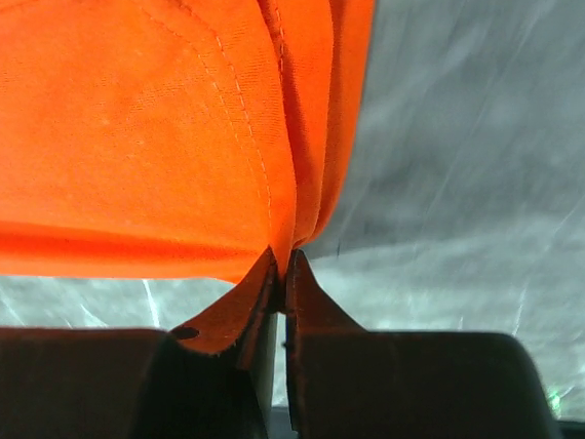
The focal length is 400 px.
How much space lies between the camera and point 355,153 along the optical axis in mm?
113

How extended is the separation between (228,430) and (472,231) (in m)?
0.10

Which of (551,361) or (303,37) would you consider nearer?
(303,37)

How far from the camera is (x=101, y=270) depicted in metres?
0.17

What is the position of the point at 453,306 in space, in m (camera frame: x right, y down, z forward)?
(0.067, 0.036, 0.168)

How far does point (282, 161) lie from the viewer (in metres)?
0.12

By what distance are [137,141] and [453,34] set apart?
0.293 ft

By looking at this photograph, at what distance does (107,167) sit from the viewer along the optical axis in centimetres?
12.9

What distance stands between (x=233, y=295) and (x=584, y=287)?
13.4 cm

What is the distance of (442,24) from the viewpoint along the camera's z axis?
0.08 metres

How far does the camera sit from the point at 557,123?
9.8cm

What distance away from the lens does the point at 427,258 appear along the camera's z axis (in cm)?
14.6

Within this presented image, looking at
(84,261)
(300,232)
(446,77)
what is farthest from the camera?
(84,261)

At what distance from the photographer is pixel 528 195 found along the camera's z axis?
0.12 m

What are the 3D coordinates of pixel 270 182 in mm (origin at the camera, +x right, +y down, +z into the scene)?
(-7, -11, 123)

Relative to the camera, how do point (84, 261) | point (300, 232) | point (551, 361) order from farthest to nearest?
point (551, 361)
point (84, 261)
point (300, 232)

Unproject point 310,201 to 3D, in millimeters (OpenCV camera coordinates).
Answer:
(6, -6, 124)

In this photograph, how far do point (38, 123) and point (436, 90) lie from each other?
0.368 feet

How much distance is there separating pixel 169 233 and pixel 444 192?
3.83 inches

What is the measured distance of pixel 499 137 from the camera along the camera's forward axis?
0.10 meters

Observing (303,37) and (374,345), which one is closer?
(374,345)

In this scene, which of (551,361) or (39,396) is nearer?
(39,396)

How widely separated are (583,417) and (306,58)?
29.0 centimetres
